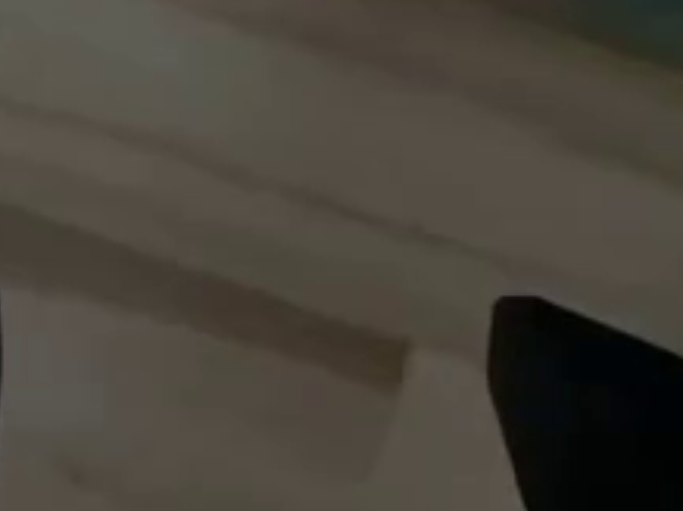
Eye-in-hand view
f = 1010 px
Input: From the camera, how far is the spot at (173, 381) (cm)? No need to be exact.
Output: approximately 25cm
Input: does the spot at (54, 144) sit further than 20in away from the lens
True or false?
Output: false
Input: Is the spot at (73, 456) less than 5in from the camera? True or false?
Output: false
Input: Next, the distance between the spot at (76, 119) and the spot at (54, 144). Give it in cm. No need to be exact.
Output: approximately 1cm
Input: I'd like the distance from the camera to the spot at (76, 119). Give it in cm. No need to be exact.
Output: approximately 26cm
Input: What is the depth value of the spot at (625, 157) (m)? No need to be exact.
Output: approximately 0.27m
